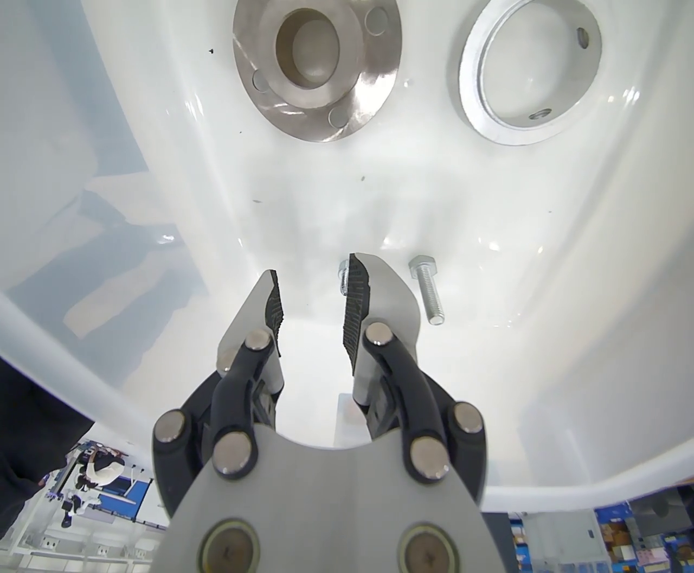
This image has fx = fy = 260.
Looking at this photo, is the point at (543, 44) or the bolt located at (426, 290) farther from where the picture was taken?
bolt located at (426, 290)
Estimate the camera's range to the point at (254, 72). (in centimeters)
8.6
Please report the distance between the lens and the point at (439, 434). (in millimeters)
62
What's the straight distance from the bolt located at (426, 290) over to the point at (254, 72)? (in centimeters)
11.3
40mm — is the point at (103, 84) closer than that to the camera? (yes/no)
no
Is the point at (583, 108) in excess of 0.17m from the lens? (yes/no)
no
